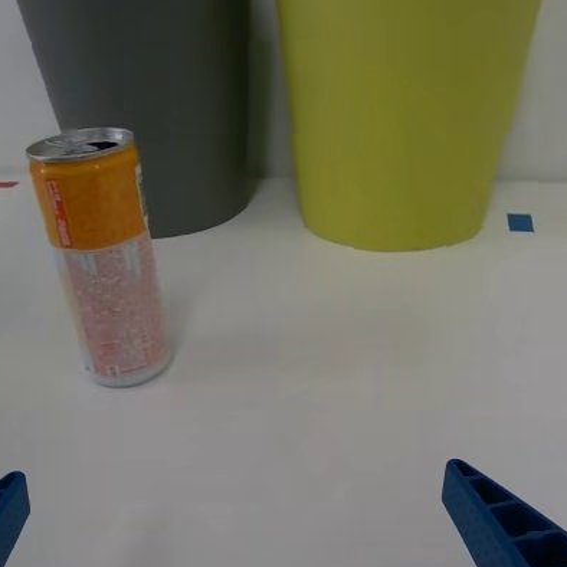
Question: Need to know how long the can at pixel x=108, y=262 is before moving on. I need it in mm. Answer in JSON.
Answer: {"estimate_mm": 137}

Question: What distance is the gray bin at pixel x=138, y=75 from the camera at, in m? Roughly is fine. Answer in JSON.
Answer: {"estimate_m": 0.42}

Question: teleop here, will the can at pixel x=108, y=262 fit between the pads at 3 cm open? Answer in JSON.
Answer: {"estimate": false}

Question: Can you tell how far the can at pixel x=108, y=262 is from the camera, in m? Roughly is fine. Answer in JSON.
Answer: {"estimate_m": 0.28}

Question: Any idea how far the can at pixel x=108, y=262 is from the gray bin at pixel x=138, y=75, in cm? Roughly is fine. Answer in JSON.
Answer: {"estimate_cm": 21}

